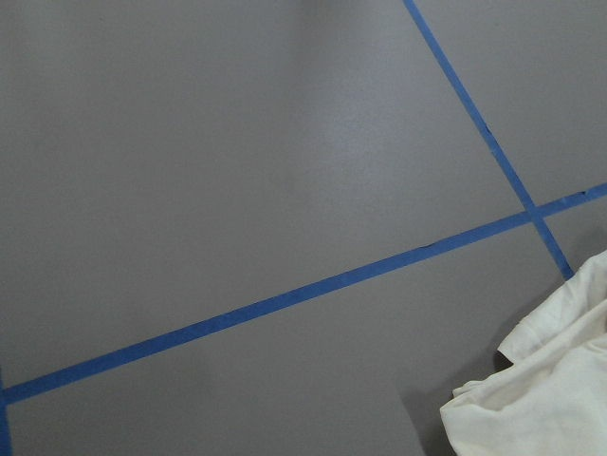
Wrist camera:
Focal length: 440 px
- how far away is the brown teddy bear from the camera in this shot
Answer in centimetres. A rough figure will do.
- can't see any brown teddy bear
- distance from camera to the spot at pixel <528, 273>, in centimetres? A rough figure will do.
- 33 cm
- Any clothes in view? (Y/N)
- Y
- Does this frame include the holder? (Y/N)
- N
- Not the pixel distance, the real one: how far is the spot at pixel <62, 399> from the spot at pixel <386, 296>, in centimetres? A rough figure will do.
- 22 cm
